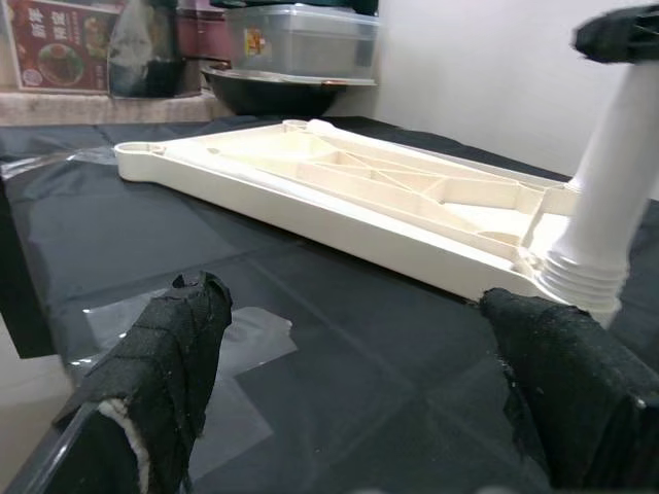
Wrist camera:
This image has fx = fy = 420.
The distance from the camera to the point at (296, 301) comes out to 310 mm.
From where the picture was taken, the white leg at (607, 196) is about 249 mm away.
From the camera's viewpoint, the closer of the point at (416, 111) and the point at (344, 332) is the point at (344, 332).
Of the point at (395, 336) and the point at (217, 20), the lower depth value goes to the point at (395, 336).
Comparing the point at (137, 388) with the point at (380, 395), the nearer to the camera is the point at (137, 388).
